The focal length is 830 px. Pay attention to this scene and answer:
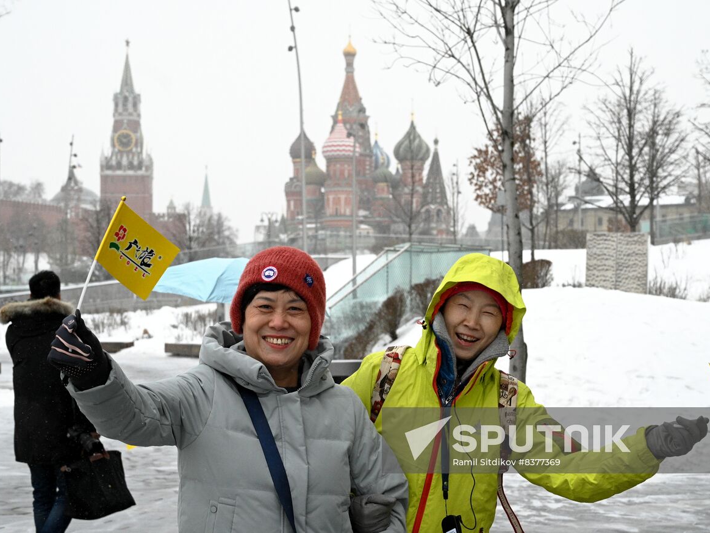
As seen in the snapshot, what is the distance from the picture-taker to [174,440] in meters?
2.38

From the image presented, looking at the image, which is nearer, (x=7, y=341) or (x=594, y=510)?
(x=7, y=341)

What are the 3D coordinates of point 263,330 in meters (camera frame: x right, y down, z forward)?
(-0.28, 0.20, 2.57)

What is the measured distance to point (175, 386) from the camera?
2.36 m

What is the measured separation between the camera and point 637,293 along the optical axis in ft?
54.9

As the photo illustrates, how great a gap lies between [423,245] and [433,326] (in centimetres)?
1718

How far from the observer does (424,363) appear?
9.97 ft

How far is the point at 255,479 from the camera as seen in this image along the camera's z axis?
234cm

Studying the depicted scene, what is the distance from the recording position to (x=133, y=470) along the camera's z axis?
351 inches

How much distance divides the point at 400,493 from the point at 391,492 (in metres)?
0.03

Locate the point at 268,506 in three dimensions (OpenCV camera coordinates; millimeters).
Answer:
(-244, 678, 2337)

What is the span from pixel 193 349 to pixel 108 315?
1277cm

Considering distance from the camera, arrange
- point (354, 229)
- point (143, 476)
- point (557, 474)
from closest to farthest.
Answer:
point (557, 474)
point (143, 476)
point (354, 229)

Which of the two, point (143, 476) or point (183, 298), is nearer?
point (143, 476)

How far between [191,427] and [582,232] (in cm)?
4763

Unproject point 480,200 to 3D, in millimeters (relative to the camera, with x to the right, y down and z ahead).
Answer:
(4337, -2268, 28473)

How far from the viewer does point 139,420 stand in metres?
2.20

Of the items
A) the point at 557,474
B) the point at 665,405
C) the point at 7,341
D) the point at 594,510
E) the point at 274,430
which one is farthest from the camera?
the point at 665,405

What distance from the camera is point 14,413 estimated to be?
15.8ft

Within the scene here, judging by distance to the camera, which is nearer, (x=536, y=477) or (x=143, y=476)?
(x=536, y=477)

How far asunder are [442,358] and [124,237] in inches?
48.7

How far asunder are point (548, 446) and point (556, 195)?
3969 centimetres

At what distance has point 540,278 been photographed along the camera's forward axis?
22397mm
